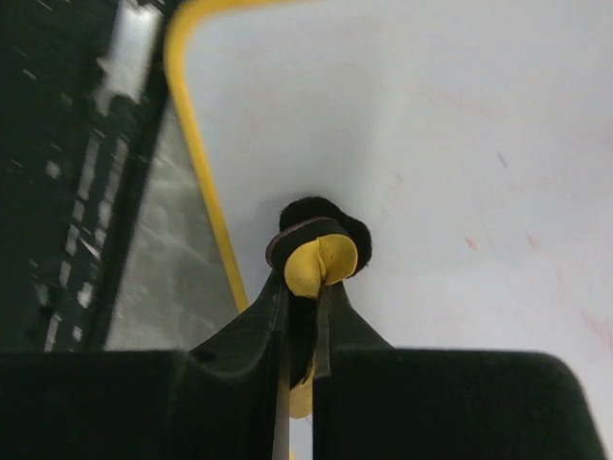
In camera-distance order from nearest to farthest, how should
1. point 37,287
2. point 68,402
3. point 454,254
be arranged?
1. point 68,402
2. point 37,287
3. point 454,254

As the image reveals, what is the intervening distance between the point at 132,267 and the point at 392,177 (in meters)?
0.112

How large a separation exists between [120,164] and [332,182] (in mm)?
81

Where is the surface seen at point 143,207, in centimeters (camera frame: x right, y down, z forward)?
(-6.2, -0.9, 16.1)

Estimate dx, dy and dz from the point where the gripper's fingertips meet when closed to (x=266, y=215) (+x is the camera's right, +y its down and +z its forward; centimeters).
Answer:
(-1.8, -2.4, 2.9)

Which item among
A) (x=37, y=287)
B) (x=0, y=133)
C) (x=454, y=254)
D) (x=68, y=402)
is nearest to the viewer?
(x=68, y=402)

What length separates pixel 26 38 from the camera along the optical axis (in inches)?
5.02

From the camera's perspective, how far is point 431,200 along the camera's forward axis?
7.04 inches

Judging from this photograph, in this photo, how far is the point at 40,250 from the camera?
15.4 centimetres

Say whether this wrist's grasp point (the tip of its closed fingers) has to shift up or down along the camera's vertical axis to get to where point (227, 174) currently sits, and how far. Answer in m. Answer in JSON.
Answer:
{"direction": "up", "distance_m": 0.040}

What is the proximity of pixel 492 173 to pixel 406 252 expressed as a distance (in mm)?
52

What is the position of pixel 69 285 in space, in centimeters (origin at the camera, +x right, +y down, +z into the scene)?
(-9.1, 2.1, 16.3)

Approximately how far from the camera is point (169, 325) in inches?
7.30

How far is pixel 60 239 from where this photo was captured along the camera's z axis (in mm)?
155

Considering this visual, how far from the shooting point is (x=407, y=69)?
168 millimetres

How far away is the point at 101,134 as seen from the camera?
5.71 inches

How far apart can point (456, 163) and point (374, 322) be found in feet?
0.260

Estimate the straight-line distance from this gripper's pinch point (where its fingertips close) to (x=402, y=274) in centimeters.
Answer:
5.4

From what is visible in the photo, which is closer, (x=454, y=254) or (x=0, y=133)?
(x=0, y=133)

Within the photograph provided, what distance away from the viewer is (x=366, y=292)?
0.183 meters

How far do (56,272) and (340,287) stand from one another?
0.109 m

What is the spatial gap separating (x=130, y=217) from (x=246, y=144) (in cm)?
5.2

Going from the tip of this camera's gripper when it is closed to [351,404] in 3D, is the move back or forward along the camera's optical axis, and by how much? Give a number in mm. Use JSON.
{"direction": "back", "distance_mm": 114}

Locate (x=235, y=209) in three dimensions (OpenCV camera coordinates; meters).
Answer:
(-0.029, -0.008, 0.173)

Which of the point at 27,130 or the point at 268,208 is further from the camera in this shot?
the point at 268,208

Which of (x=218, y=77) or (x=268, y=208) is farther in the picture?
(x=268, y=208)

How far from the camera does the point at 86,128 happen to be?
14.3 centimetres
